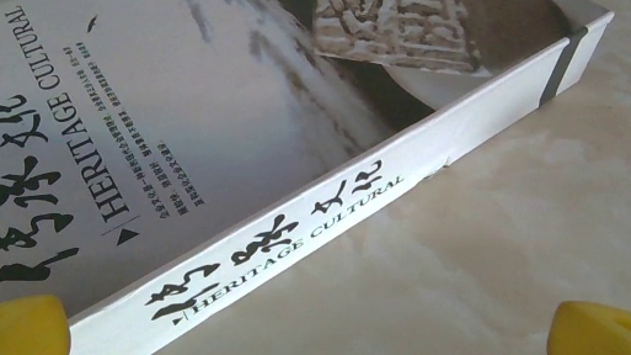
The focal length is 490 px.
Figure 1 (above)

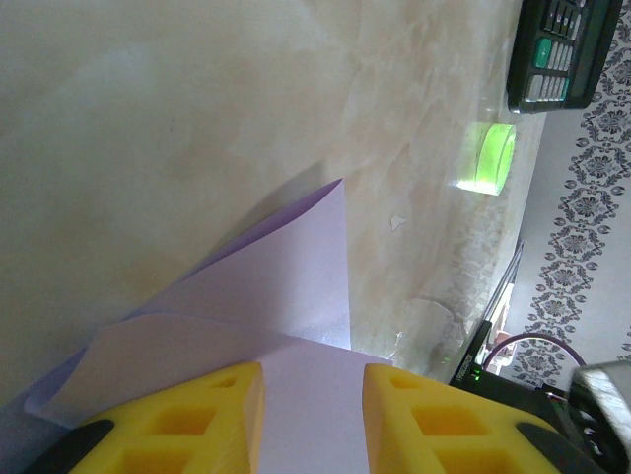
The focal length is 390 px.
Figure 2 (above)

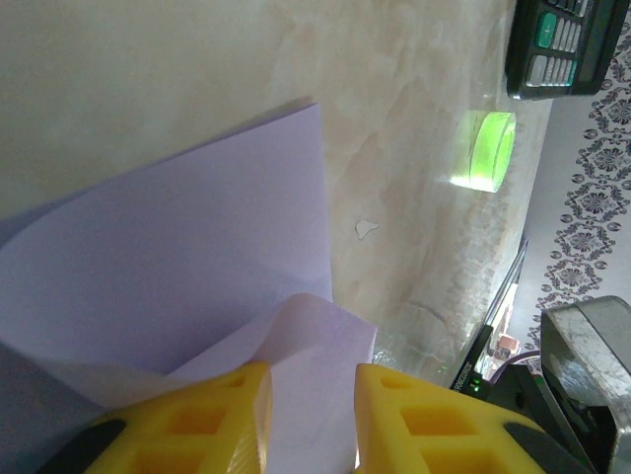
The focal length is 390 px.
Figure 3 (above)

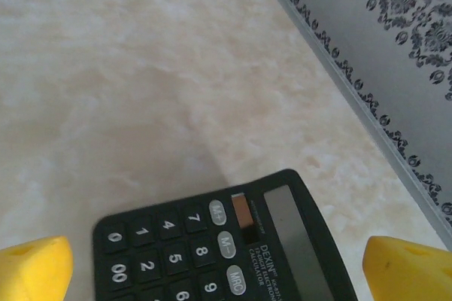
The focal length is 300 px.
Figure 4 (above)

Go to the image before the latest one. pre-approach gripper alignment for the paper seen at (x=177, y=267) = 2 centimeters left, 4 centimeters up
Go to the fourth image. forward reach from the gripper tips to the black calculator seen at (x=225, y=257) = 7 centimeters
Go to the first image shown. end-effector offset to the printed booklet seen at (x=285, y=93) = 1 centimeter left, 1 centimeter up, 10 centimeters forward
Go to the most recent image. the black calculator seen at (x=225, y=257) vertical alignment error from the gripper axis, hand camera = 7 centimeters down
